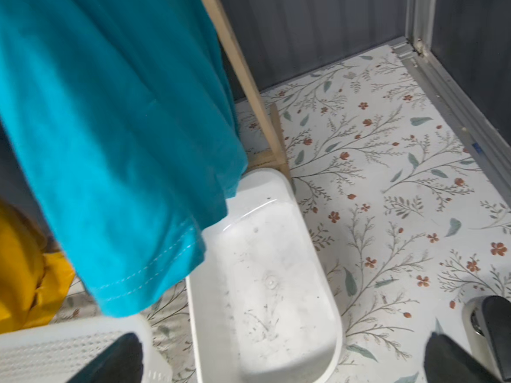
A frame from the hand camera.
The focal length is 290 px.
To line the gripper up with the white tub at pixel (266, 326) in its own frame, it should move 2.8 cm to the left and 22.0 cm down.
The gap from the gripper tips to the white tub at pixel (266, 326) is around 29.1 cm.
